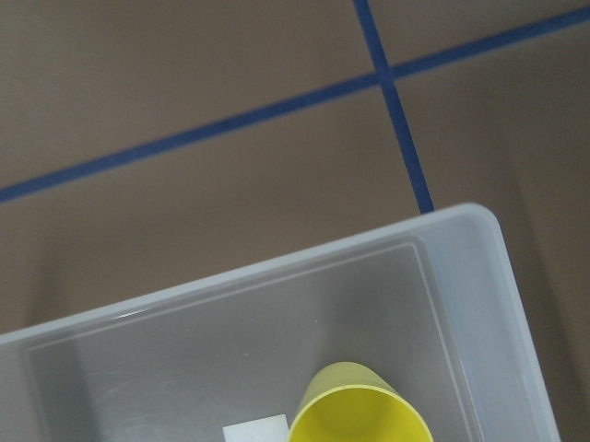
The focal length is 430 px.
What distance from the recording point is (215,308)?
0.359 meters

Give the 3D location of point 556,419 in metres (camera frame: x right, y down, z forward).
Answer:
(0.200, 0.151, 0.327)

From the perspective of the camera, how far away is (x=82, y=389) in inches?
14.20

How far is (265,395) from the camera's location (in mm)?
346

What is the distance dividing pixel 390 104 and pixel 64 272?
0.320 metres

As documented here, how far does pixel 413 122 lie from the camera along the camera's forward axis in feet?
1.206

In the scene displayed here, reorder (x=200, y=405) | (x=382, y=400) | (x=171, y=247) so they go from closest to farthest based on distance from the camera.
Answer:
1. (x=382, y=400)
2. (x=200, y=405)
3. (x=171, y=247)

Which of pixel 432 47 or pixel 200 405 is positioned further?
pixel 432 47

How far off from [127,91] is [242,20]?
12.4cm

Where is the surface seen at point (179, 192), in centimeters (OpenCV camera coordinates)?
(-10.2, -2.7, 37.7)

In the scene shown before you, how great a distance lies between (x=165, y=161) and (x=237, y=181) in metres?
0.068

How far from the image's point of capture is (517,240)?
13.72 inches

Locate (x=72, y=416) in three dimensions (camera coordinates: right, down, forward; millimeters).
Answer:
(-187, 163, 359)

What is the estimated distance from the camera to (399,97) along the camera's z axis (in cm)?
37.1

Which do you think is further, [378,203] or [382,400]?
[378,203]

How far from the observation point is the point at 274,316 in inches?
13.99

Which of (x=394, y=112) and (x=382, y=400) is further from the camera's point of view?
(x=394, y=112)

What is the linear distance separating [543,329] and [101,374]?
0.363 meters

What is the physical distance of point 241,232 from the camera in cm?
36.7

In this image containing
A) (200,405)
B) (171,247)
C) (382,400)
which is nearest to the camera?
(382,400)

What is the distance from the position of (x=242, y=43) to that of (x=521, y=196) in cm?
27.6

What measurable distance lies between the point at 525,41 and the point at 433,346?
27.1cm

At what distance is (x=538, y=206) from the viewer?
351mm
